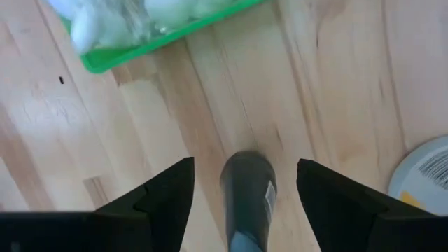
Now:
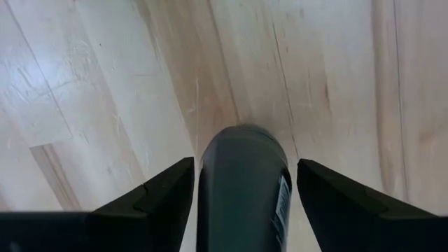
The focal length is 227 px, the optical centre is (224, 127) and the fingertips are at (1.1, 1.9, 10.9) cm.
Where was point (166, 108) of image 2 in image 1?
[177, 149]
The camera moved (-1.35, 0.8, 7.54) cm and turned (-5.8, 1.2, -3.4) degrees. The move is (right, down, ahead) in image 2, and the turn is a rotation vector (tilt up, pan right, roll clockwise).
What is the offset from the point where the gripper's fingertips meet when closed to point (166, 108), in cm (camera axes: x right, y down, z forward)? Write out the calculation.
Match in image 1: (177, 149)
Lens distortion: small
With the camera's turn undone = (177, 149) rotated by (5.8, -1.2, 3.4) degrees = (172, 123)
Disparity in y = 123 - 108 = 15 px
Pixels from centre = 123 - 127 = -4 px
Depth = (focal length × move down - pixels from centre × move ahead) / disparity = (227 × 0.8 - (-4) × 7.54) / 15 = (181.6 - (-30.16)) / 15 = 211.76 / 15 = 14.1 cm
Right of the camera = (x - centre x) × depth / focal length = (166 - 224) × 14.1 / 227 = -3.6 cm
Down from the camera = (y - centre y) × depth / focal length = (108 - 127) × 14.1 / 227 = -1.2 cm
From the fingertips = (right, down, depth) - fingertips = (-3.6, -1.2, 14.1) - (1.1, 1.9, 10.9) = (-4.7, -3.1, 3.2) cm
Between the fingers? no
